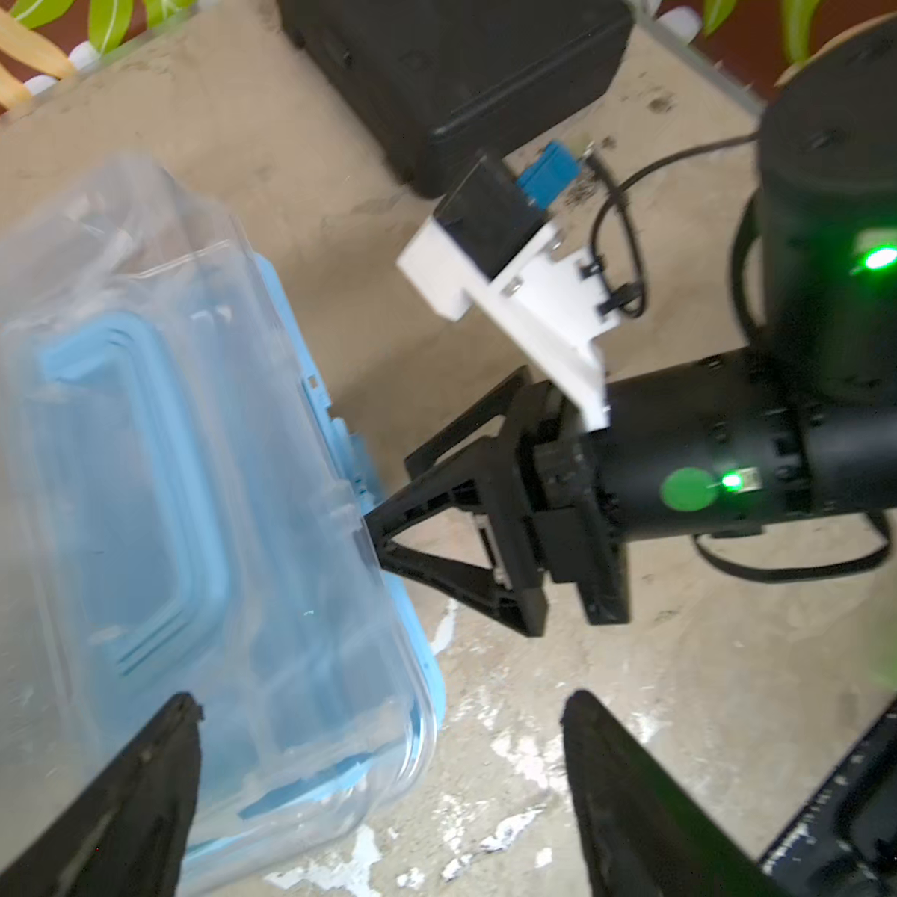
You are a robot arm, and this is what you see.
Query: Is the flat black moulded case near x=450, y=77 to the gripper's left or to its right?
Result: Right
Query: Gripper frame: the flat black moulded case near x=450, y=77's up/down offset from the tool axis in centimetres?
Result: Up: 14.2 cm
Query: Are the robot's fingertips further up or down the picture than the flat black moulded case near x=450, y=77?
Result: Down
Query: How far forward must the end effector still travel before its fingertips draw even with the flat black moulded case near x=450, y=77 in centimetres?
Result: 35.2 cm
